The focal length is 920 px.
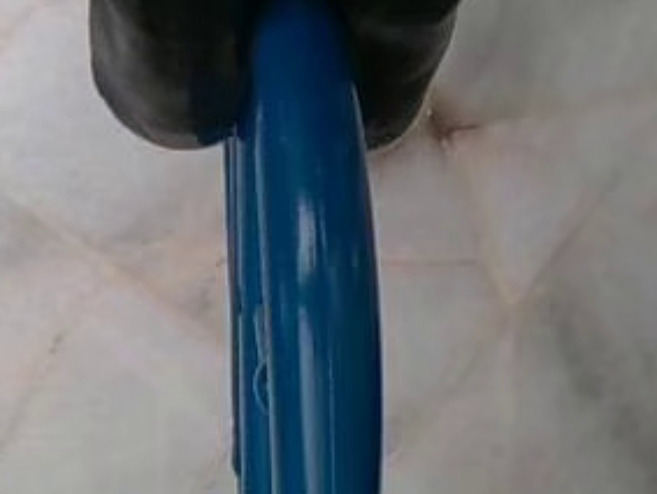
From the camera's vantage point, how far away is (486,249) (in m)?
0.666

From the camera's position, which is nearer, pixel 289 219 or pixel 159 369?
pixel 289 219

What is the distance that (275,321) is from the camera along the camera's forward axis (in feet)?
0.234

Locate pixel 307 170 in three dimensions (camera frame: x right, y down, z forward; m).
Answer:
(-0.002, -0.006, 0.070)

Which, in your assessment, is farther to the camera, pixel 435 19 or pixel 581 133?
pixel 581 133

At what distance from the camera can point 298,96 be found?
2.79 inches

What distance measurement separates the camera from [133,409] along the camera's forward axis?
0.669 meters

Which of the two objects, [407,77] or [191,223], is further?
[191,223]

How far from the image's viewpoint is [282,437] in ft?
0.234

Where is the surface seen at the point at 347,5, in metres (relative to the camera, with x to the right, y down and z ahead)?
(0.001, -0.020, 0.074)

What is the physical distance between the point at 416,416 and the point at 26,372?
0.283 meters

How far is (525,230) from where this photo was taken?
0.666 m

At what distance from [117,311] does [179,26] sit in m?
0.605

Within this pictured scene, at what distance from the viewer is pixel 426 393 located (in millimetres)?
680

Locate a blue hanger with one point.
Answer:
(305, 295)

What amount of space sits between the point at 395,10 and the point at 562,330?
63.3cm

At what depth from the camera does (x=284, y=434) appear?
0.071m

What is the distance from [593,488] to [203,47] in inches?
27.08
